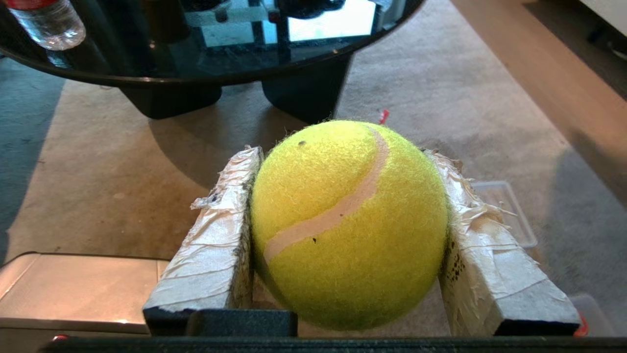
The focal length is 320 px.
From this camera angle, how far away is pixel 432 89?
1069 mm

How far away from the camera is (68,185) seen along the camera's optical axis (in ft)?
2.746

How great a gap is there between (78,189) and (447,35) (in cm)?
137.5

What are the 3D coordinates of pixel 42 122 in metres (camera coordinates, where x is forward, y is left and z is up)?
(0.954, 0.831, 0.171)

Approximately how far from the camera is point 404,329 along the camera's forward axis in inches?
25.88

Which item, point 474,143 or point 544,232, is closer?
point 544,232

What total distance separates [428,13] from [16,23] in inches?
53.16

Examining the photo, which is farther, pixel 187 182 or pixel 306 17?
pixel 187 182

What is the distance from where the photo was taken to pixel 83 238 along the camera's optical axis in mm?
758

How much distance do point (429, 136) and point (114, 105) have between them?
995 mm

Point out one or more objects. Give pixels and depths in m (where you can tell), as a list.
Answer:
- shallow translucent tray [507,211]
- tennis ball [349,222]
- rug [123,196]: 0.821 m

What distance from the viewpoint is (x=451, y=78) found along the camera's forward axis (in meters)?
1.103

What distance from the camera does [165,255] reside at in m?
0.739

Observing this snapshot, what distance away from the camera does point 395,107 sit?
1021 millimetres

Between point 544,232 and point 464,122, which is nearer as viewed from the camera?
point 544,232

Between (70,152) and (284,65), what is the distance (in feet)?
2.619

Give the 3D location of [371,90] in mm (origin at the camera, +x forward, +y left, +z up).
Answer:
(1060, -194, 296)

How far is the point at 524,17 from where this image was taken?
4.366ft
